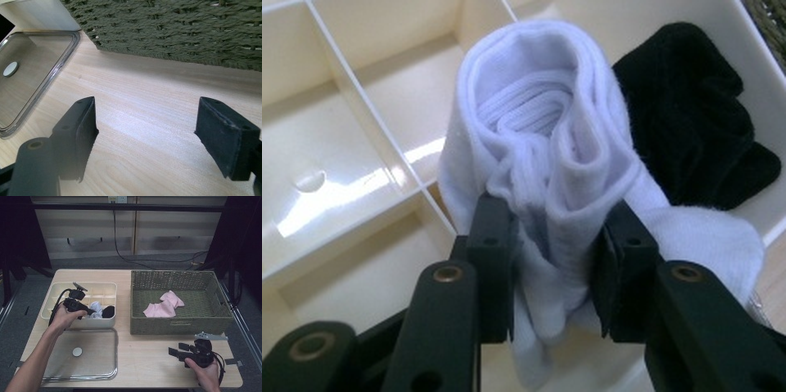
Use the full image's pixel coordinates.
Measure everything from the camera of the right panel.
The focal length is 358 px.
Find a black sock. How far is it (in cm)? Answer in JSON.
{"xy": [693, 120], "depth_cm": 11.7}
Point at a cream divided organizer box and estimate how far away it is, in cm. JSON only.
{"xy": [289, 145], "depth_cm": 13.6}
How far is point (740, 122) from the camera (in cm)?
11.2
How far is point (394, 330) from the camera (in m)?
0.07
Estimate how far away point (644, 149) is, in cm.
12.0
